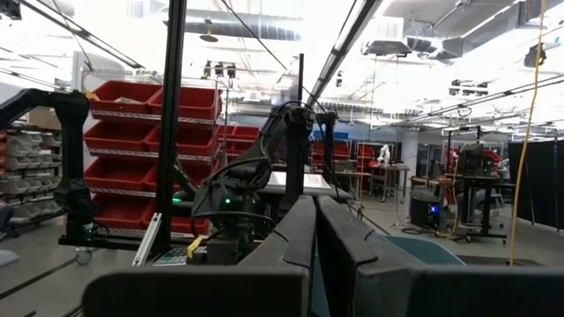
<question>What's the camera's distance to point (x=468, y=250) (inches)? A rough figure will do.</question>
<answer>137 inches</answer>
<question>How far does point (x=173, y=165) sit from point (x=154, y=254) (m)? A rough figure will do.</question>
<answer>0.25 metres</answer>
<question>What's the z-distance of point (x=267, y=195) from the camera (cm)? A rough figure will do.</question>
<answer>118 centimetres</answer>
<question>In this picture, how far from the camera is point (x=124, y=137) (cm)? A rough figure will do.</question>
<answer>285 centimetres</answer>
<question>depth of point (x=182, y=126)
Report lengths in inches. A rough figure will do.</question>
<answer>110 inches</answer>
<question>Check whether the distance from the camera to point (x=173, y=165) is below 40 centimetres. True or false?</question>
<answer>false</answer>
